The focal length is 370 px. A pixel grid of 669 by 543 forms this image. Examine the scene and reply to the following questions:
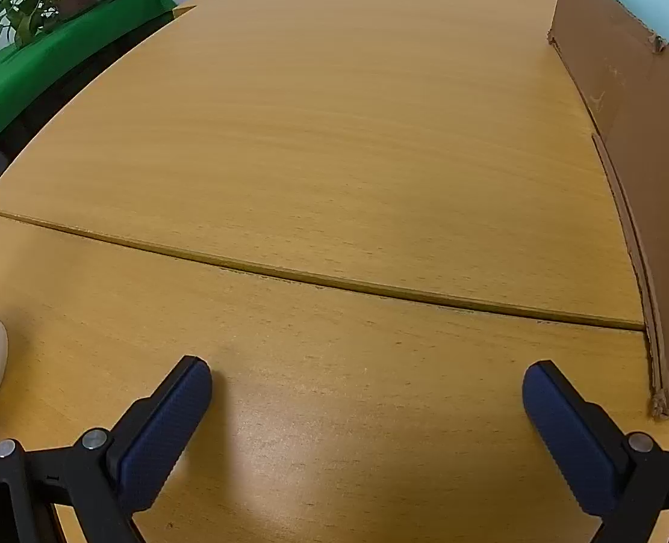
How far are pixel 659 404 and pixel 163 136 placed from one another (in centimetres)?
27.6

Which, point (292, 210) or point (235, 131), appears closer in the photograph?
point (292, 210)

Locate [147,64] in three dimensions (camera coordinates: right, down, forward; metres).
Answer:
(-0.175, -0.184, 0.267)

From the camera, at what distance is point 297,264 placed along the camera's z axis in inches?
5.42

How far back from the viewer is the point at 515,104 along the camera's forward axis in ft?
0.635

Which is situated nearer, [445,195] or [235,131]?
[445,195]

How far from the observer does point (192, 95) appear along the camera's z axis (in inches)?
8.57

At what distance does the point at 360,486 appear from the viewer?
94mm

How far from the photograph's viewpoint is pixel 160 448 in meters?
0.076

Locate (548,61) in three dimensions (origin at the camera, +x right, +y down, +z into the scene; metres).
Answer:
(0.177, -0.176, 0.235)

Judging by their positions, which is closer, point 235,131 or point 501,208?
point 501,208

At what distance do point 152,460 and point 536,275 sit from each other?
0.139 metres

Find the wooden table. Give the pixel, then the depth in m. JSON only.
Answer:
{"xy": [301, 124], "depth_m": 0.186}

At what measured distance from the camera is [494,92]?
0.201 metres

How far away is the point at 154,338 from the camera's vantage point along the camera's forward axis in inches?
4.90

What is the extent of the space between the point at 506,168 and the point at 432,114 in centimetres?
5.4

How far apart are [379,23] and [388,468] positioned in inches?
13.03

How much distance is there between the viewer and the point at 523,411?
0.100 m
